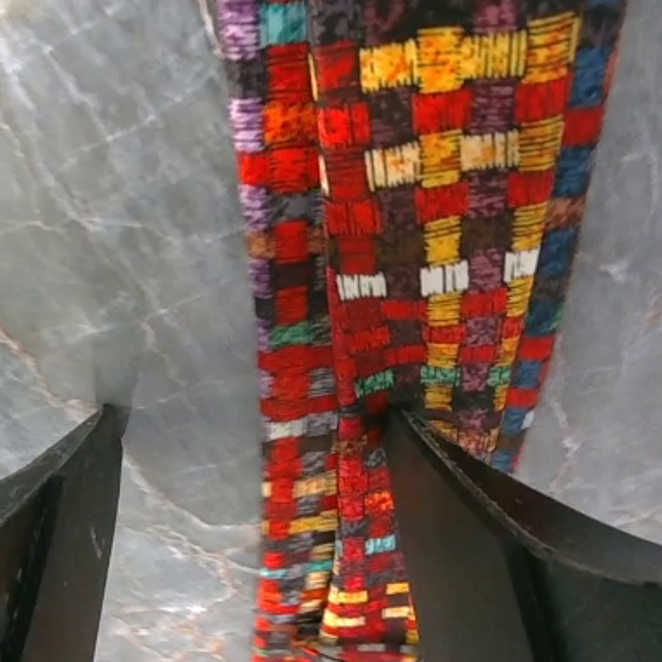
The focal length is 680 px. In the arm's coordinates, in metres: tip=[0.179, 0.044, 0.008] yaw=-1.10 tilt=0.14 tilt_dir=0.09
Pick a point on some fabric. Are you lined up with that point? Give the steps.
Fabric: pixel (417, 59)
Where the gripper would land: (257, 426)
Offset right in the picture ≈ 0.024 m
Offset up in the picture ≈ 0.080 m
Picture right, in the arm's axes = (cos(yaw), sin(yaw)) = (cos(-1.10), sin(-1.10)) = (0.454, -0.891)
Picture up, in the arm's axes = (-sin(yaw), cos(yaw)) = (0.891, 0.454)
Move = offset right * picture right + offset up * picture up = 0.024 * (0.454, -0.891) + 0.080 * (0.891, 0.454) = (0.082, 0.015) m
Target = tip + move = (0.179, 0.044) + (0.082, 0.015) = (0.261, 0.059) m
Distance to move = sqrt(0.082^2 + 0.015^2) = 0.083 m
Lined up (within 0.02 m)? 0.083 >= 0.02, so no
